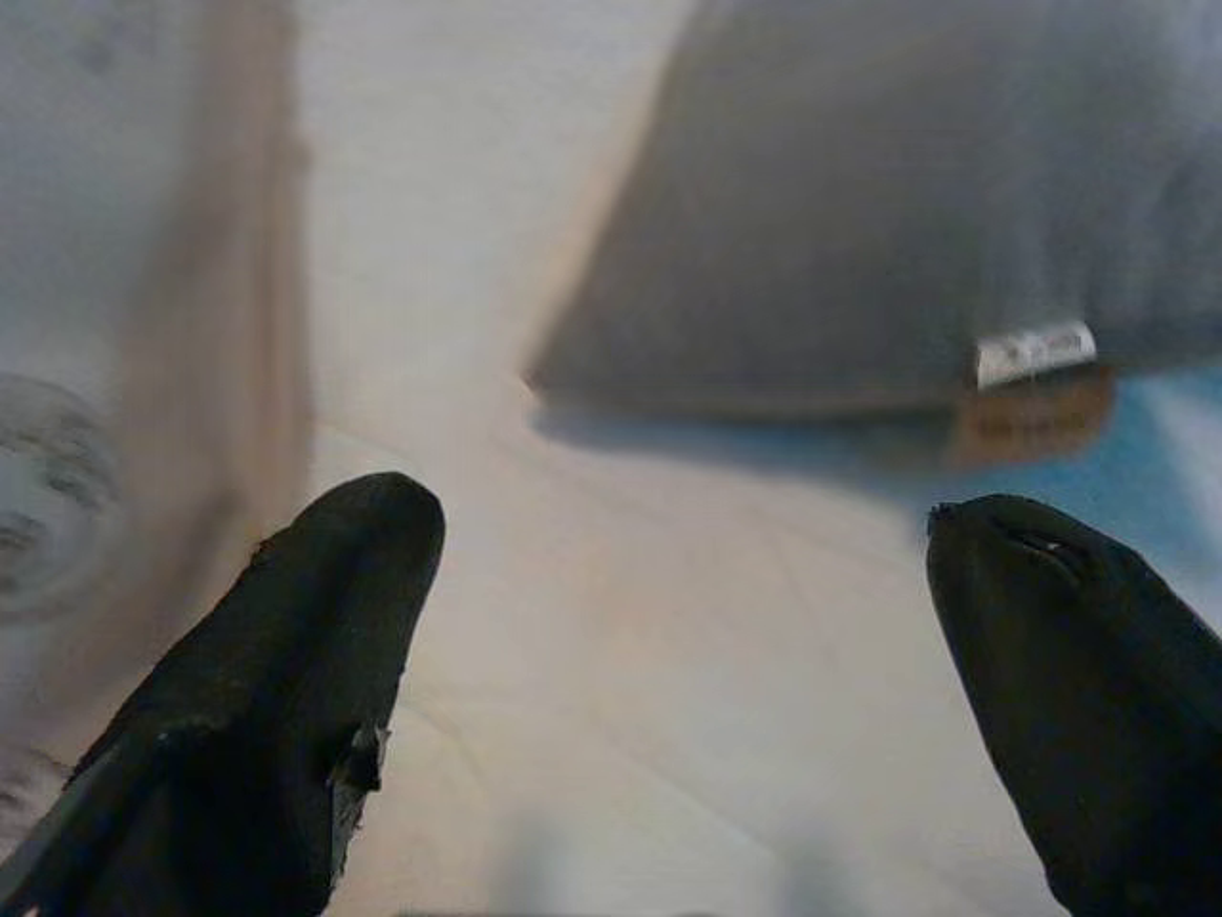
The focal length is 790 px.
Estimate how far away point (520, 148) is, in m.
0.49
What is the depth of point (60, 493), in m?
0.26
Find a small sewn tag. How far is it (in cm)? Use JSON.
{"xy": [1032, 352], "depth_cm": 22.7}
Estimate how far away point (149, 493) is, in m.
0.30
